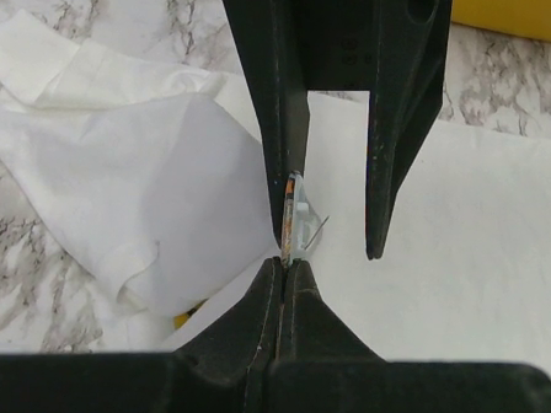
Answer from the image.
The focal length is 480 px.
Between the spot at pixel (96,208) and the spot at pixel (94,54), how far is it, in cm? 16.0
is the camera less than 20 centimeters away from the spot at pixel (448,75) no
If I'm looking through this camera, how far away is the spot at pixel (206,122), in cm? 45.8
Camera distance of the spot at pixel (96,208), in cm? 40.7
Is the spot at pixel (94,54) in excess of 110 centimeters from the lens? no
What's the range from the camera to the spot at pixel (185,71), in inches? 19.0
